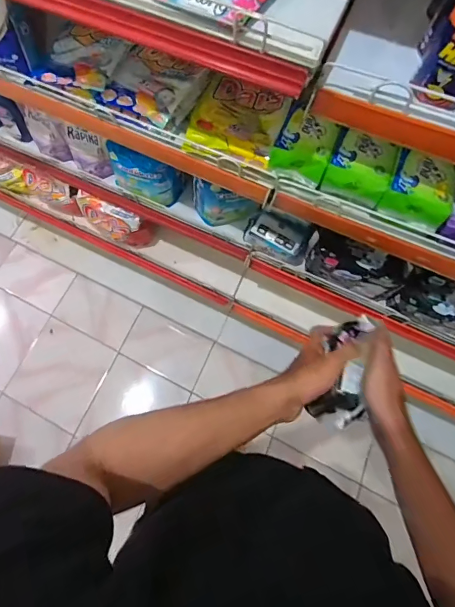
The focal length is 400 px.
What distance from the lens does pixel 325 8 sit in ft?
1.352

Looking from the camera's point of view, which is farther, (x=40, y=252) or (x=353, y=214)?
(x=40, y=252)

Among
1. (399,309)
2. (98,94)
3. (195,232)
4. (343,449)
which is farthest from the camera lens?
(343,449)

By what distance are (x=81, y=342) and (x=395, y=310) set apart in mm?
1057

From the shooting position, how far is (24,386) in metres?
1.415

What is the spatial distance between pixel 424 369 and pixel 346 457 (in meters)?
0.428

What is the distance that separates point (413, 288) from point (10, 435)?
1264 millimetres

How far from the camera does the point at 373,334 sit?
1.900 feet

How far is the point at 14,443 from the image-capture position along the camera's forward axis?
1.354 metres

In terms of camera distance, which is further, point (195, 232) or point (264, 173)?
point (195, 232)

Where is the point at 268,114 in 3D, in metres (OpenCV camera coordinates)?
(0.069, -0.318, 0.638)

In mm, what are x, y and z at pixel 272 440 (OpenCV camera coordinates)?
(134, 416, 1454)

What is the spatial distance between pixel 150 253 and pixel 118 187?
25.4cm

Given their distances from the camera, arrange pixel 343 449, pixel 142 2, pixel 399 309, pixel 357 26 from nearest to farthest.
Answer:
pixel 142 2 → pixel 357 26 → pixel 399 309 → pixel 343 449

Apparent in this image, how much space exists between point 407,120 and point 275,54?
0.567 feet

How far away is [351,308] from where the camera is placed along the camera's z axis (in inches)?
36.45

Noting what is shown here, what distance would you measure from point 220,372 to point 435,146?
1064 millimetres

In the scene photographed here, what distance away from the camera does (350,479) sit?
1.394 m

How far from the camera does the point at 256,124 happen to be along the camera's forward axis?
0.628m

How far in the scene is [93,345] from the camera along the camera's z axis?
1476 mm

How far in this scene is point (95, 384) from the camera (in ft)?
4.809

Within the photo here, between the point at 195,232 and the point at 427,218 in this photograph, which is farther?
the point at 195,232

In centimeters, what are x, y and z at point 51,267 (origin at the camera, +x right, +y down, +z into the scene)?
(-66.6, -13.9, 147.6)
